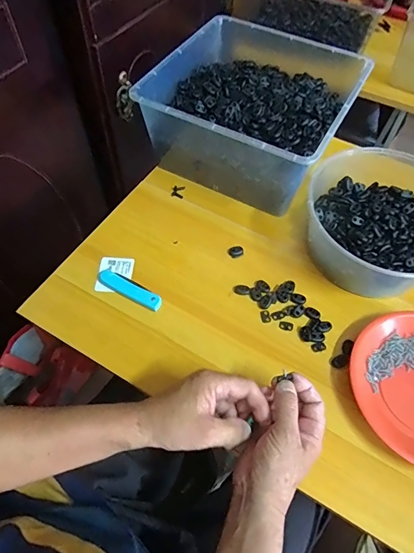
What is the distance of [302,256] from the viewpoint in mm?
606

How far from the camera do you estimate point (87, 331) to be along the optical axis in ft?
1.688

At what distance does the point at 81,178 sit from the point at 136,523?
613mm

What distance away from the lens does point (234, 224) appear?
629 millimetres

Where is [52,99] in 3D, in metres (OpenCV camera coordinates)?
(-0.255, -0.292, 0.633)

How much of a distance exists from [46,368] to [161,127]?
0.609 m

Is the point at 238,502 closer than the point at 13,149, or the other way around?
the point at 238,502

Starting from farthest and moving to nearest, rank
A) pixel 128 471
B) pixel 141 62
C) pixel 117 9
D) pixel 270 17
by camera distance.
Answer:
pixel 270 17, pixel 141 62, pixel 117 9, pixel 128 471

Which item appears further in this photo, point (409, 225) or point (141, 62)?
point (141, 62)

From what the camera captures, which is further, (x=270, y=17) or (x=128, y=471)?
(x=270, y=17)

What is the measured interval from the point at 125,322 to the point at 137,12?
502 millimetres

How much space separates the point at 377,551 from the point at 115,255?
2.083ft

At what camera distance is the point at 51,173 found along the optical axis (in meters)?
0.718

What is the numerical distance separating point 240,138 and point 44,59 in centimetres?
32.6

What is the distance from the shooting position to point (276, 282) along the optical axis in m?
0.564

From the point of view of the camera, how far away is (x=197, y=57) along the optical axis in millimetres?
701

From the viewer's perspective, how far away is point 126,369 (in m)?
0.490

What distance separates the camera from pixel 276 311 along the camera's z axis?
53.8 centimetres

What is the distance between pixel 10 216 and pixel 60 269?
204mm

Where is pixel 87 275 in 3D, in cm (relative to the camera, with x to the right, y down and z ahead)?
(-17.5, -0.1, 56.0)

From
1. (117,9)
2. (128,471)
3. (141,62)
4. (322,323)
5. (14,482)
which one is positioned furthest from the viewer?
(141,62)

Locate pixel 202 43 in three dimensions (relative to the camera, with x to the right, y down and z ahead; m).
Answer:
(-0.008, -0.424, 0.698)

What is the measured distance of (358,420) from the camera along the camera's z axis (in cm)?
46.8
